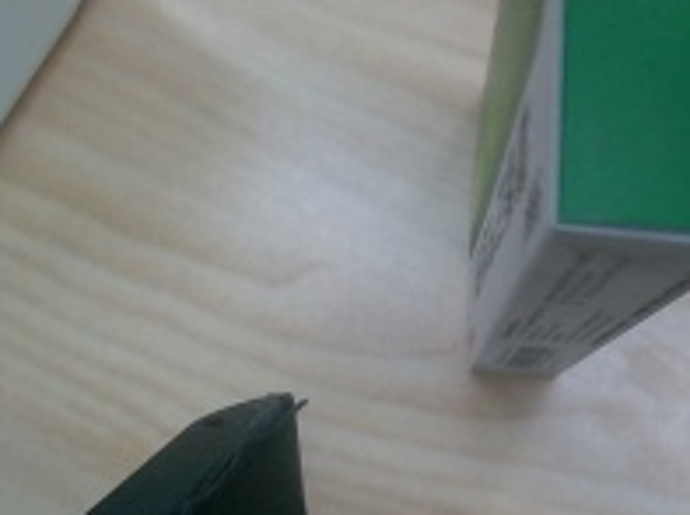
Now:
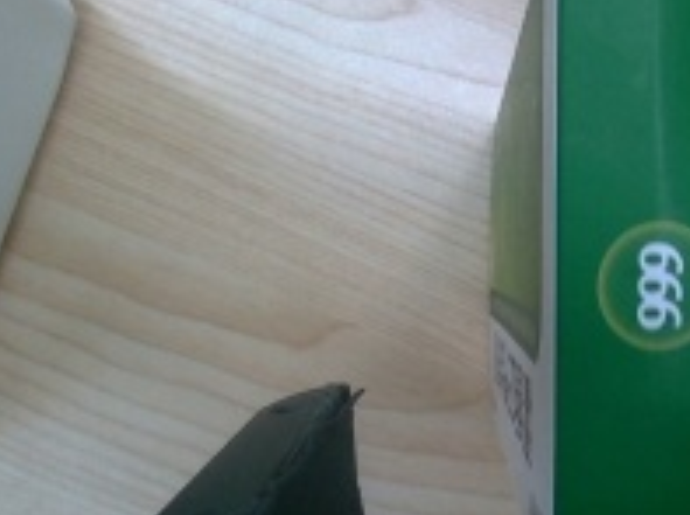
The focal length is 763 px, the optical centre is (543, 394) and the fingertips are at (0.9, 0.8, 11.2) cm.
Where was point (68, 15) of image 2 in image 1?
out of view
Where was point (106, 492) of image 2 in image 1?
[40, 426]
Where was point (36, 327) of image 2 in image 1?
out of view
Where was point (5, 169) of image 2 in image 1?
[3, 80]
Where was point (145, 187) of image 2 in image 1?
[138, 121]
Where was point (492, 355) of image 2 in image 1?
[470, 281]
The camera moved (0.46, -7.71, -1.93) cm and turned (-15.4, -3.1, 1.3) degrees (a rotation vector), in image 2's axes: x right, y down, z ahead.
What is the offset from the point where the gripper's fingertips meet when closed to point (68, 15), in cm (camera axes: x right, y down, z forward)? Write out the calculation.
Same point in image 1: out of view, so can't triangulate
Estimated depth ≈ 20.3 cm
Right of the camera ≈ -12.8 cm
Down from the camera ≈ -10.2 cm
From the fingertips = (right, down, depth) - fingertips = (-12.8, -10.2, 20.3) - (0.9, 0.8, 11.2) = (-13.7, -11.0, 9.1) cm
Would the fingertips close on that exact spot? no
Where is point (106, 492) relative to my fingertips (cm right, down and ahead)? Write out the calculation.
Same point in image 1: (40, 426)
Lens distortion: small
Without the rotation = (40, 426) rotated by (15.4, 3.1, -1.3) degrees = (85, 231)
Disparity in y = 231 - 492 = -261 px
Pixels from centre = 231 - 394 = -163 px
Depth = (focal length × move down - pixels from centre × move ahead) / disparity = (763 × (-7.71) - (-163) × (-1.93)) / (-261) = (-5882.73 - 314.59) / (-261) = -6197.32 / (-261) = 23.7 cm
Right of the camera = (x - centre x) × depth / focal length = (106 - 543) × 23.7 / 763 = -13.6 cm
Down from the camera = (y - centre y) × depth / focal length = (492 - 394) × 23.7 / 763 = 3.0 cm
From the fingertips = (right, down, depth) - fingertips = (-13.6, 3.0, 23.7) - (0.9, 0.8, 11.2) = (-14.5, 2.2, 12.5) cm
Would the fingertips close on that exact spot? no
